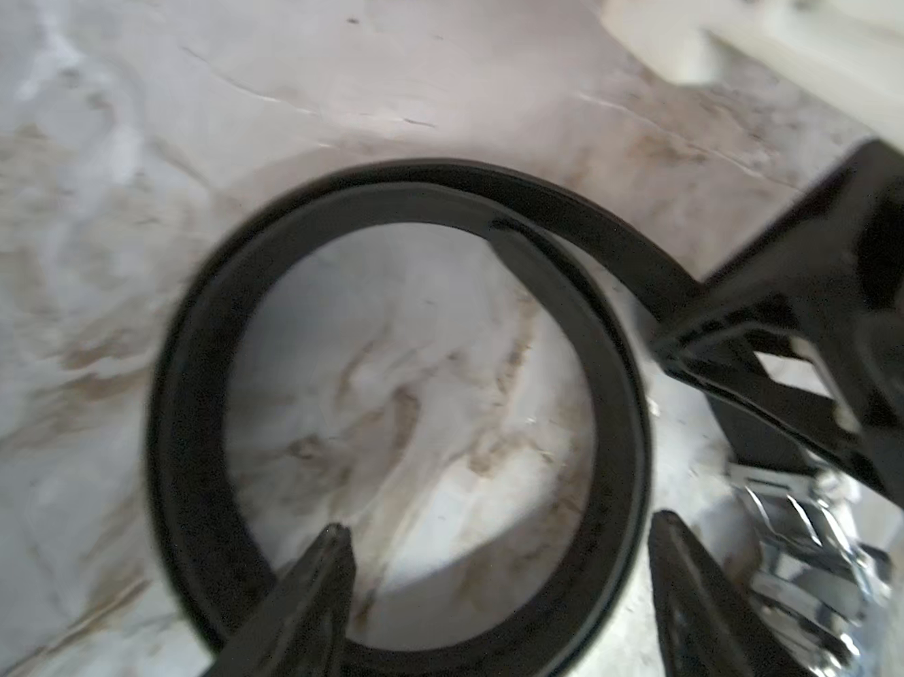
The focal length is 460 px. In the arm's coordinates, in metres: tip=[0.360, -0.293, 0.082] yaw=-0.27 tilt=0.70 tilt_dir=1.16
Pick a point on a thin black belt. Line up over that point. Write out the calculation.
Thin black belt: pixel (494, 202)
Spot straight below the gripper: (461, 484)
Offset right in the picture ≈ 0.007 m
Offset up in the picture ≈ 0.086 m
Picture right, in the arm's axes = (cos(yaw), sin(yaw)) = (cos(-0.27), sin(-0.27)) = (0.964, -0.267)
Picture up, in the arm's axes = (-sin(yaw), cos(yaw)) = (0.267, 0.964)
Move = offset right × picture right + offset up × picture up = 0.007 × (0.964, -0.267) + 0.086 × (0.267, 0.964) = (0.030, 0.081) m
Target = tip + move = (0.360, -0.293) + (0.030, 0.081) = (0.390, -0.212) m
Length of the move = √(0.030² + 0.081²) = 0.086 m
Lined up before moving (within 0.02 m)? 0.086 ≥ 0.02, so no
